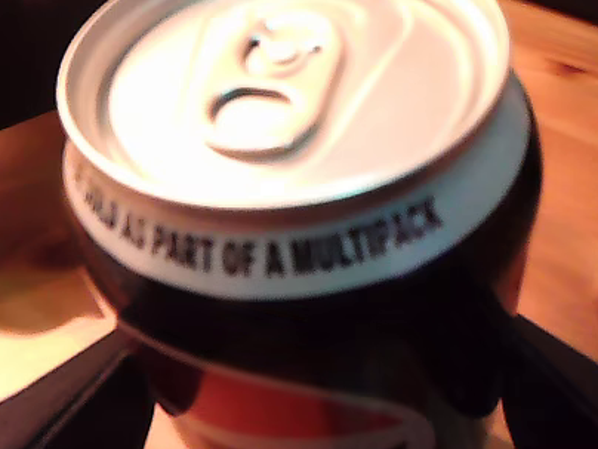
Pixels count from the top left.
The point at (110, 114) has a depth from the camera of 78 mm.
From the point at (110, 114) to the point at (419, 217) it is 38 mm.
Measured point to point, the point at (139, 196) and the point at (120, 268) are 9 mm apart.
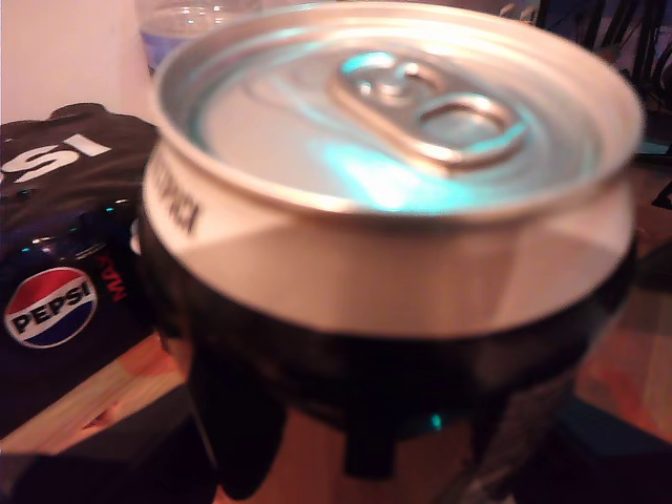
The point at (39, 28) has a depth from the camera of 510 mm.
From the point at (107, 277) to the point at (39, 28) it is 338 mm.
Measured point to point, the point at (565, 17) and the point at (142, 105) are 2721 mm apart.
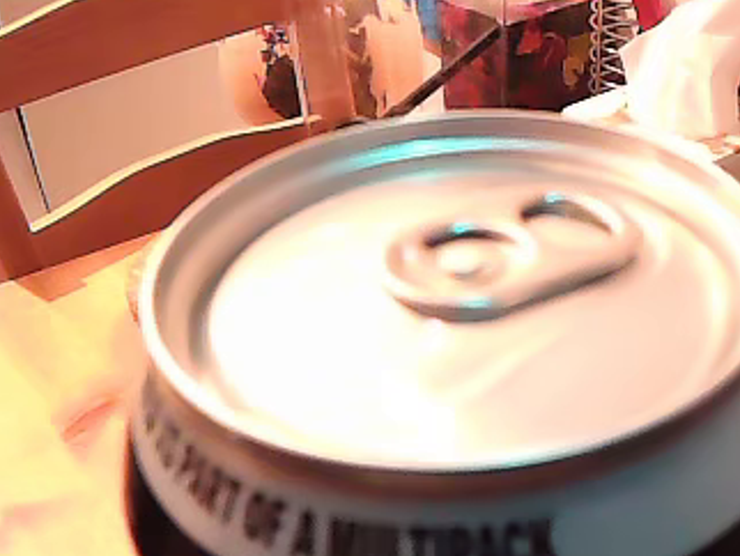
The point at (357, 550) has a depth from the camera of 69 mm.
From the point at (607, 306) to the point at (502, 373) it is 12 mm.
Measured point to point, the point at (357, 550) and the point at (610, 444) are 19 mm apart.
